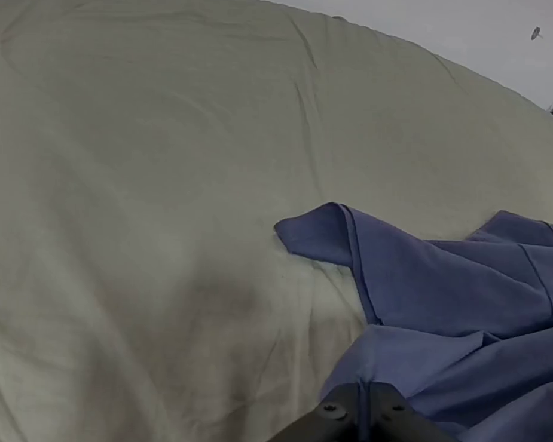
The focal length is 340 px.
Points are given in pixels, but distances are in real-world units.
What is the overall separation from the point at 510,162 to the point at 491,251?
0.268m

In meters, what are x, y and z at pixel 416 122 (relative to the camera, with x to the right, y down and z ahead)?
(0.180, -0.135, 0.411)

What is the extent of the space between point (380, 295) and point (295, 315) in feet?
0.184

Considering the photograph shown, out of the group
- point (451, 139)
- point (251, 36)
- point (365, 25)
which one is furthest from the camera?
point (365, 25)

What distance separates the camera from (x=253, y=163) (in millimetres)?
286

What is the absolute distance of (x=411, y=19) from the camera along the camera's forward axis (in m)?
0.749

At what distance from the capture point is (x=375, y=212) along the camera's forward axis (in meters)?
0.276

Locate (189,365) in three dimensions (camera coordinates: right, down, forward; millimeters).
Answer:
(-50, 76, 172)

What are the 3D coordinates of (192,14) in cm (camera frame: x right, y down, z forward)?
(-16.6, -35.9, 52.9)

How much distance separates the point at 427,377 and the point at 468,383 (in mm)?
31

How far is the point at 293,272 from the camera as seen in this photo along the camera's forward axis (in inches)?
8.74

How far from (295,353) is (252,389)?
1.29 inches

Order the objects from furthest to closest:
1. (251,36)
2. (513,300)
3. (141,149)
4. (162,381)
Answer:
1. (251,36)
2. (141,149)
3. (513,300)
4. (162,381)

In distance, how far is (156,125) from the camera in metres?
0.297

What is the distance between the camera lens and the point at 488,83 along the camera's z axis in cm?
69.3

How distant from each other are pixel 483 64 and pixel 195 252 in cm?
97.6

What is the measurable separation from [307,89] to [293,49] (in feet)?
0.469

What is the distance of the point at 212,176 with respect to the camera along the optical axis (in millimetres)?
266

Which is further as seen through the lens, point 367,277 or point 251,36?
point 251,36

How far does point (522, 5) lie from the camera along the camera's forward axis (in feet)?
2.078

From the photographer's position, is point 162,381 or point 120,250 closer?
point 162,381

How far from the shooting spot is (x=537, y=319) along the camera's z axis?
0.628 ft

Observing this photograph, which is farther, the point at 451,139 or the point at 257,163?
the point at 451,139
